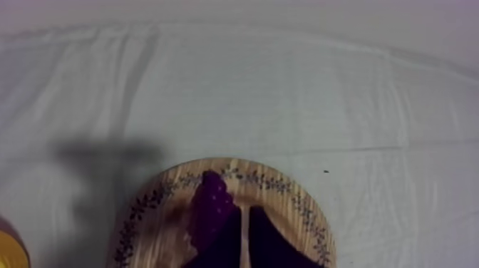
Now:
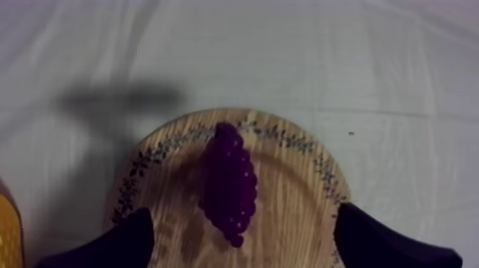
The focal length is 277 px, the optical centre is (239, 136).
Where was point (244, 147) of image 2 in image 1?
[228, 191]
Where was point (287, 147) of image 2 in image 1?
[267, 189]
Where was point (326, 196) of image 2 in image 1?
[306, 229]
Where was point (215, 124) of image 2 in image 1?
[202, 172]
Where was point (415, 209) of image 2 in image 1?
[396, 234]
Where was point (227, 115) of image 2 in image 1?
[211, 164]
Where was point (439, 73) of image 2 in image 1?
[409, 104]
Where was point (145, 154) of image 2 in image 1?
[142, 200]
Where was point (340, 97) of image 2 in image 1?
[313, 140]
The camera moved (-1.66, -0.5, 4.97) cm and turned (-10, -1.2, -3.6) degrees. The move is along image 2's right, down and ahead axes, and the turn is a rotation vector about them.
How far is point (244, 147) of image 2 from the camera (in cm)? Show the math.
Match in image 1: (228, 191)
Lens distortion: small
With the camera's turn undone = (228, 191) rotated by (10, 1.2, 3.6) degrees = (232, 141)
Disparity in x = 232 − 244 = -12 px
Pixels from centre = 232 − 239 = -7 px
Depth = (focal length × move right − pixels from centre × move ahead) / disparity = (277 × (-1.66) − (-7) × 4.97) / (-12) = (-459.82 − (-34.79)) / (-12) = -425.03 / (-12) = 35.4 cm
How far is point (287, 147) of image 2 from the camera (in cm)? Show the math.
Match in image 1: (267, 189)
Lens distortion: small
With the camera's turn undone = (267, 189) rotated by (10, 1.2, 3.6) degrees = (270, 142)
Disparity in x = 270 − 287 = -17 px
Pixels from centre = 270 − 239 = 31 px
Depth = (focal length × move right − pixels from centre × move ahead) / disparity = (277 × (-1.66) − 31 × 4.97) / (-17) = (-459.82 − 154.07) / (-17) = -613.89 / (-17) = 36.1 cm
